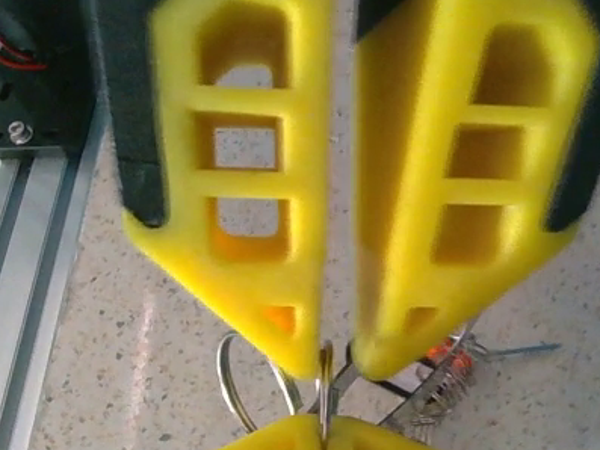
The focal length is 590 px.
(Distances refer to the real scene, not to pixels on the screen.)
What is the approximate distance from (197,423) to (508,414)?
5.62 inches

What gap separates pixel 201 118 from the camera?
0.069 m

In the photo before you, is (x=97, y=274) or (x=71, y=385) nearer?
(x=71, y=385)

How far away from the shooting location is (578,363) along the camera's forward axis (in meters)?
0.271

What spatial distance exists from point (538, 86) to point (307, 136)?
0.029 meters

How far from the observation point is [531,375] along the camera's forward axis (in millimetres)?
271

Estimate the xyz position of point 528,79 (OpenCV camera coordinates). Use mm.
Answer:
(28, -18, 72)

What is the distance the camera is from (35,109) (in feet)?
1.205

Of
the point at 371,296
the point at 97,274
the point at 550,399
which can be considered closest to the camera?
the point at 371,296

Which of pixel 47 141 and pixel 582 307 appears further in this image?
pixel 47 141

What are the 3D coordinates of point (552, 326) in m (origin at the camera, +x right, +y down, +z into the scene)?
(0.122, 0.049, 0.281)

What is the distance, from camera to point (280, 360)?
0.086m

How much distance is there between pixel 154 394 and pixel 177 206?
23.4 cm

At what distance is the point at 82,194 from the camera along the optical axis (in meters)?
0.345

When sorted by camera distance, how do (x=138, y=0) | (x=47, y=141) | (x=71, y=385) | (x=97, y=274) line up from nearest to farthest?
(x=138, y=0) → (x=71, y=385) → (x=97, y=274) → (x=47, y=141)

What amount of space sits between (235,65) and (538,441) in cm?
24.5

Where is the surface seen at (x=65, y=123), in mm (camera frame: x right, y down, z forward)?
(-141, -62, 361)

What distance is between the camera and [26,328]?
30.7cm

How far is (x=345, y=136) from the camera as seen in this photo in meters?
0.344

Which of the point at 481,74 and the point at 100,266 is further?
the point at 100,266

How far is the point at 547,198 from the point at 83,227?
0.984ft

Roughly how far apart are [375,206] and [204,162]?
0.030 m

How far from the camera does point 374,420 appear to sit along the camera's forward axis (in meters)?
0.268
